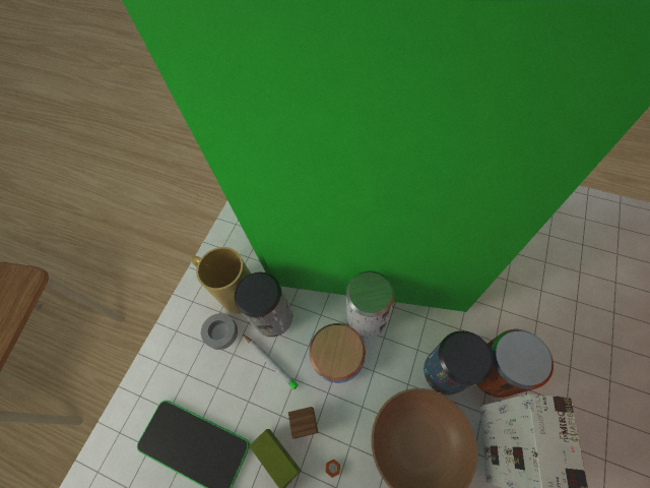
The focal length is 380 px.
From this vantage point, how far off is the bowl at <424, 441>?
Roughly 531 mm.
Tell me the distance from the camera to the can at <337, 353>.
Roughly 564 mm.
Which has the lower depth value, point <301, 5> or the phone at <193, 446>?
Point <301, 5>.
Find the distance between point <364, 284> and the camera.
Roughly 519 mm.
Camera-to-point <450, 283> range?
Roughly 523 mm.
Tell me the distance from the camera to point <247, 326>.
Roughly 628 mm.
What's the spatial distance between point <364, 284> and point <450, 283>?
Roughly 120 mm.
